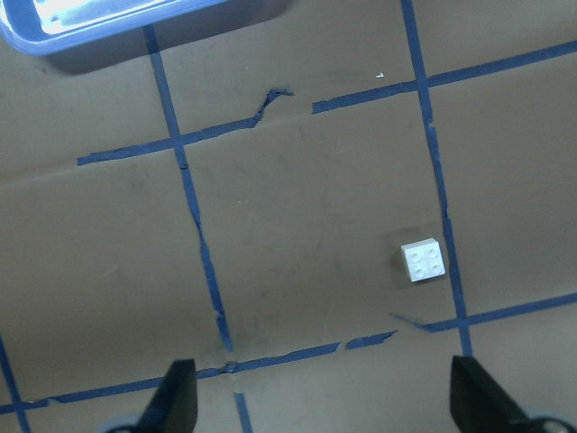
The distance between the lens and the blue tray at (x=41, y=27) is 38.5 centimeters.
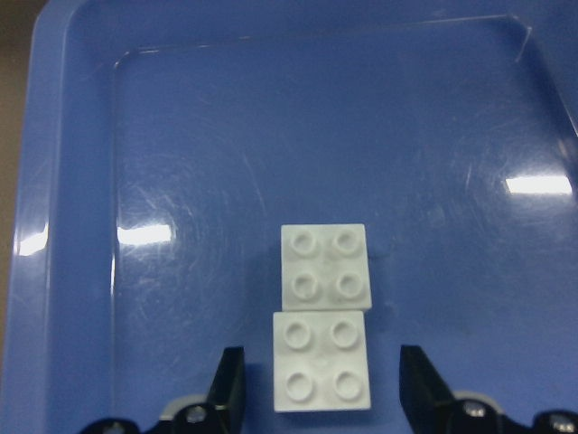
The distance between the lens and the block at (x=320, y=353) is 14.5 centimeters.
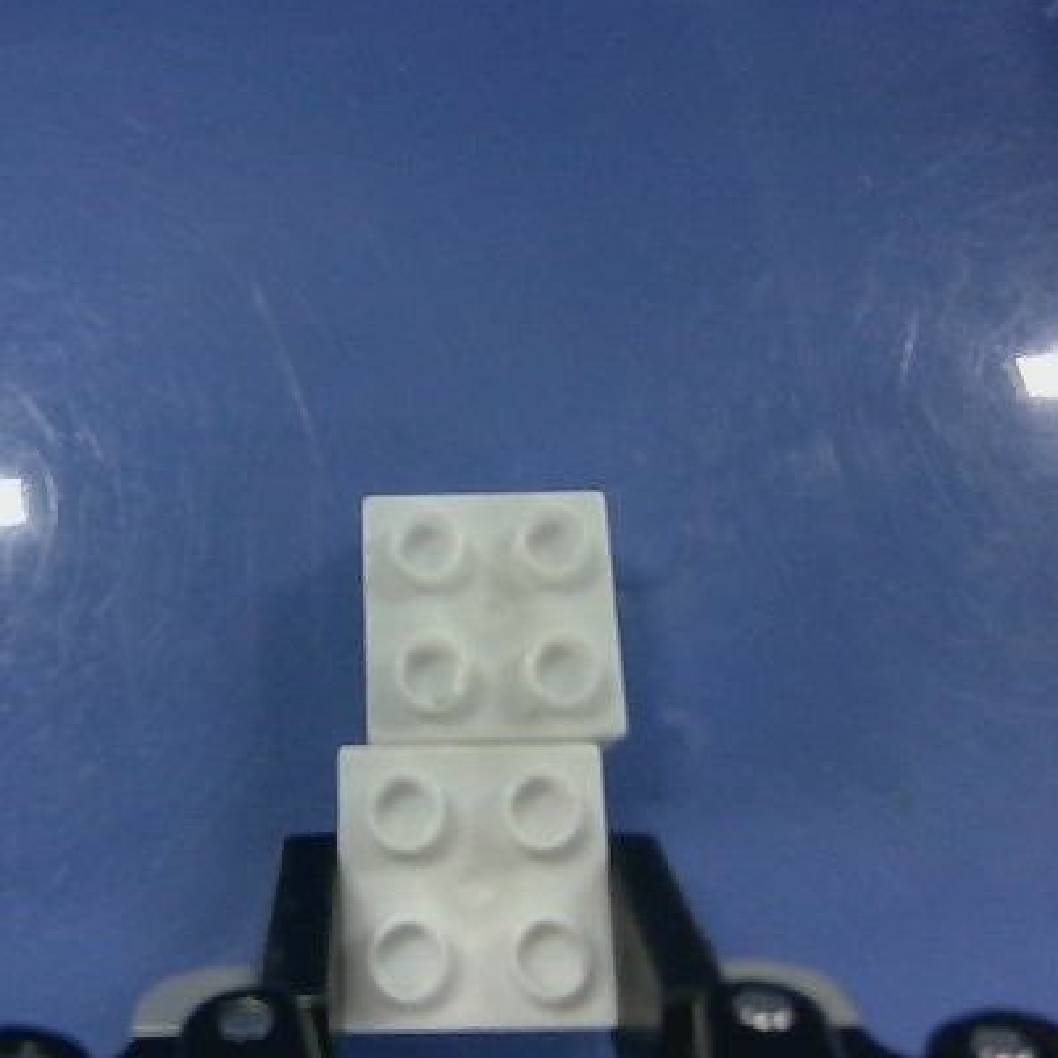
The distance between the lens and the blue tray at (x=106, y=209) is 19.9 centimeters.
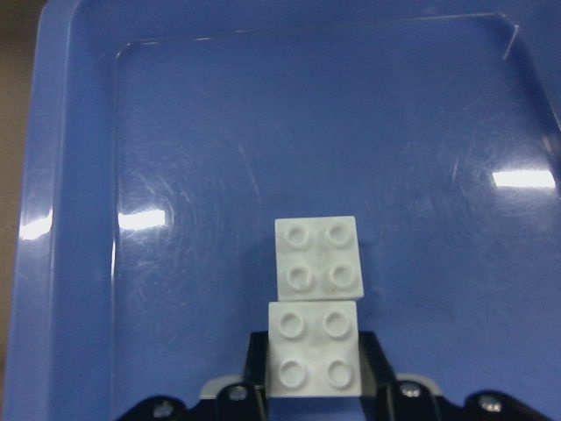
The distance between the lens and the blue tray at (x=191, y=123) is 20.0 centimeters.
